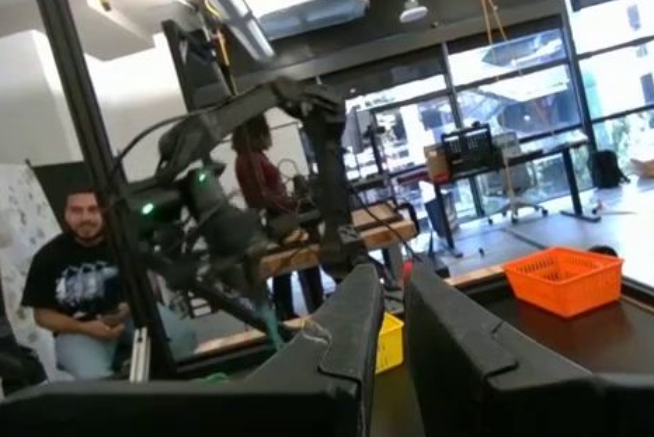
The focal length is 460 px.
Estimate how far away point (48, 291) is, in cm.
153.2
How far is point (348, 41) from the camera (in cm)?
400.8
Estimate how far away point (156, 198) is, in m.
0.581
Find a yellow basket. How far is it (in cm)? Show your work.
Position in the image: (389, 359)
Edges: (389, 368), (393, 316)
Span in the image = √((393 - 389)² + (368 - 316)²) = 52 px
Real span ≈ 7.1 cm
Distance = focal length · real span / span in the image = 460 · 7.1 / 52 = 62.8 cm
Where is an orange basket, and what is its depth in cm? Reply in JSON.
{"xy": [583, 291], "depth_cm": 62.9}
